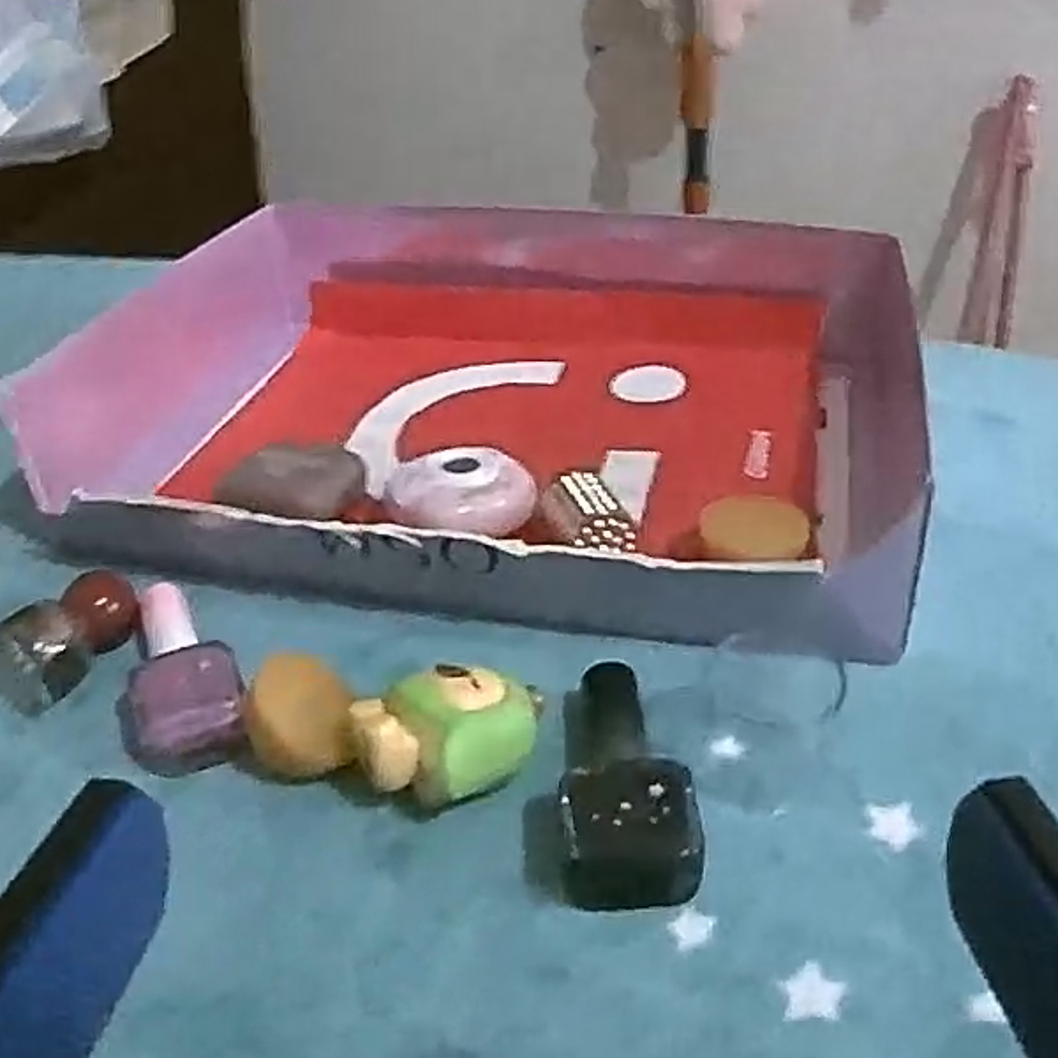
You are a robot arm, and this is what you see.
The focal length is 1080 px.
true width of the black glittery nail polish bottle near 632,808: 3 centimeters
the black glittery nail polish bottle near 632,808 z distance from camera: 26 centimeters
